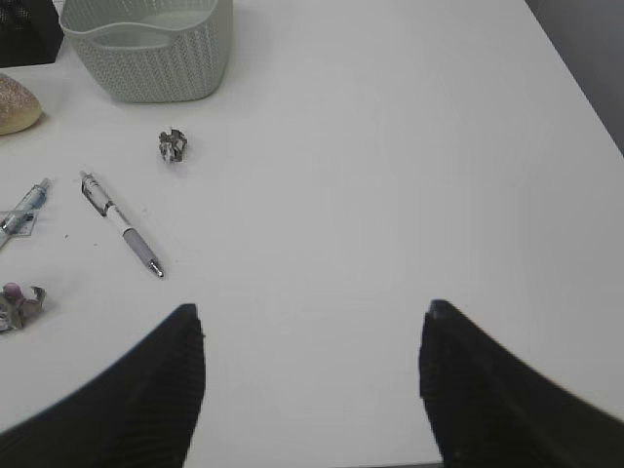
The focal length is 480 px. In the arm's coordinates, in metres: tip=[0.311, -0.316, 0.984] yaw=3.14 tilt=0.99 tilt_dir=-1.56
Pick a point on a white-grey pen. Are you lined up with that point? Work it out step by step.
White-grey pen: at (94, 192)
Going straight down, the gripper lands at: (311, 442)
Offset right in the image: about -0.193 m
Offset up in the image: about 0.211 m
Image right, in the arm's axes = (cos(yaw), sin(yaw)) = (cos(3.14), sin(3.14)) = (-1.000, 0.002)
Image up, in the arm's axes = (-sin(yaw), cos(yaw)) = (-0.002, -1.000)
Move = offset right * image right + offset up * image up = -0.193 * (-1.000, 0.002) + 0.211 * (-0.002, -1.000) = (0.193, -0.211) m
Goal = tip + move = (0.311, -0.316) + (0.193, -0.211) = (0.504, -0.527) m
Length of the move = sqrt(0.193^2 + (-0.211)^2) = 0.286 m
Lined up (within 0.02 m)? 0.286 >= 0.02, so no
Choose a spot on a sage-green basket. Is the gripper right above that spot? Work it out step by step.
Sage-green basket: at (150, 51)
Going straight down, the gripper lands at: (311, 442)
Offset right in the image: about -0.146 m
Offset up in the image: about 0.332 m
Image right, in the arm's axes = (cos(yaw), sin(yaw)) = (cos(3.14), sin(3.14)) = (-1.000, 0.002)
Image up, in the arm's axes = (-sin(yaw), cos(yaw)) = (-0.002, -1.000)
Move = offset right * image right + offset up * image up = -0.146 * (-1.000, 0.002) + 0.332 * (-0.002, -1.000) = (0.145, -0.332) m
Goal = tip + move = (0.311, -0.316) + (0.145, -0.332) = (0.456, -0.648) m
Length of the move = sqrt(0.145^2 + (-0.332)^2) = 0.362 m
Lined up (within 0.02 m)? 0.362 >= 0.02, so no
